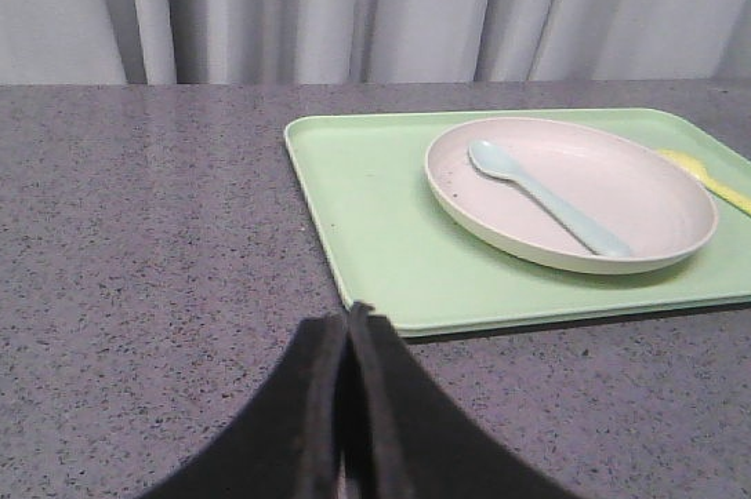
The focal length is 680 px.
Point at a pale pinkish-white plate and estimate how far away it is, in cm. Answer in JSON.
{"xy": [616, 179], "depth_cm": 52.2}
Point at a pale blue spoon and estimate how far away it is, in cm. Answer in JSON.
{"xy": [490, 159], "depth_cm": 52.4}
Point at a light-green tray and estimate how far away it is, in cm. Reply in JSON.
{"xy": [399, 254], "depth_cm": 43.2}
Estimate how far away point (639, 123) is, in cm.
63.8
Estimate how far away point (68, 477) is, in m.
0.28
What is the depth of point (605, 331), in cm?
38.7
